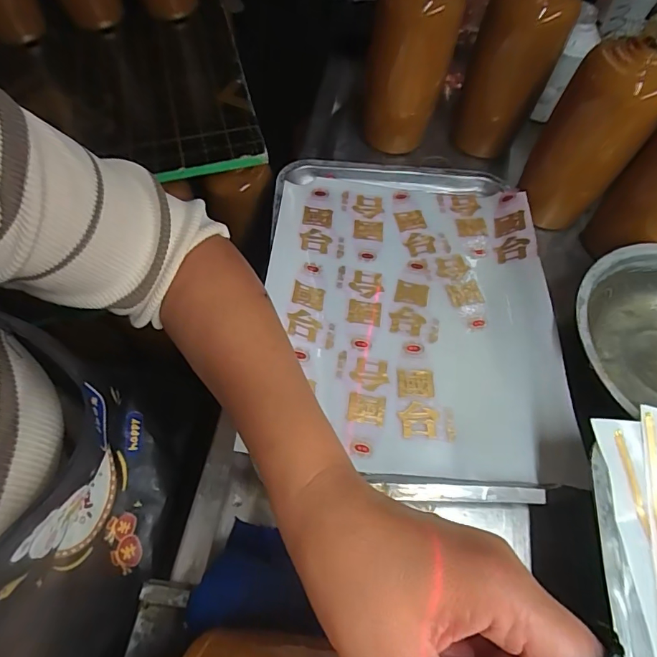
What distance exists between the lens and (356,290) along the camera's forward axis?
0.421 meters

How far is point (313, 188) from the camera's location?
1.561 feet

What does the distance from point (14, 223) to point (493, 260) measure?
397 millimetres

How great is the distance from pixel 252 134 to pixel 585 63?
331mm

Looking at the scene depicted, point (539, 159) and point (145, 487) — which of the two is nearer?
point (145, 487)

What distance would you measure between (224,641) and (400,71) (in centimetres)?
59.1

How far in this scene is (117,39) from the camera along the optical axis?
0.669 meters

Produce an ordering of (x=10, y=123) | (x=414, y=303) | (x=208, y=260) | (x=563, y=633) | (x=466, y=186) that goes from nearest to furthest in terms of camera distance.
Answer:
1. (x=563, y=633)
2. (x=10, y=123)
3. (x=208, y=260)
4. (x=414, y=303)
5. (x=466, y=186)

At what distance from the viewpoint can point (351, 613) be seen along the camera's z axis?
0.153 meters

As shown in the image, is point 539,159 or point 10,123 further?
point 539,159

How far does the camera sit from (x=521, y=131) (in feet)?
1.665

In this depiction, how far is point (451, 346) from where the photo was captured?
0.395m

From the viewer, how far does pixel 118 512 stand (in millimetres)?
308

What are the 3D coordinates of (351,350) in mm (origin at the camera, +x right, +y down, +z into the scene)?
(21, 20, 389)

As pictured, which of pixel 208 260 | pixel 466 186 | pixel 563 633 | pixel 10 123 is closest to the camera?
pixel 563 633

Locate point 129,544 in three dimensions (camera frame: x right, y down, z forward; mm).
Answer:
(-139, 151, 305)

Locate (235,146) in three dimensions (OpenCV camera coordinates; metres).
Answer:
(-0.105, -0.206, 0.494)

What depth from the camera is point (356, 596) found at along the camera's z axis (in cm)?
15.5

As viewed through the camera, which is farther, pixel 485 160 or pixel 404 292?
pixel 485 160

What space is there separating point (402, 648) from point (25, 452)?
198 mm

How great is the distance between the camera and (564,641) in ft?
0.468

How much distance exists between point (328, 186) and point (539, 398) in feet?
0.985

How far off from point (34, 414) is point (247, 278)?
5.72 inches
